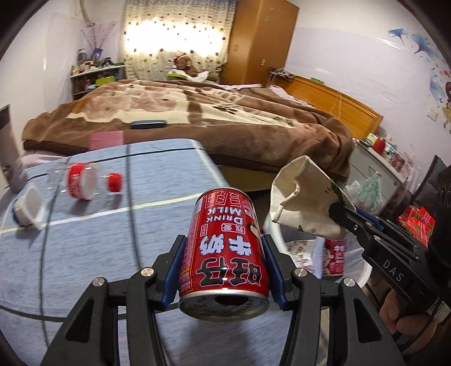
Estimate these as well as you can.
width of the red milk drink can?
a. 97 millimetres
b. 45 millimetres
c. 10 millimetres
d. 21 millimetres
b. 45 millimetres
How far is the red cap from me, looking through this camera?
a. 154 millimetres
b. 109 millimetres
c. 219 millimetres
c. 219 millimetres
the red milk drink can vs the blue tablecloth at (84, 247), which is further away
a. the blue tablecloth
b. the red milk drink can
a. the blue tablecloth
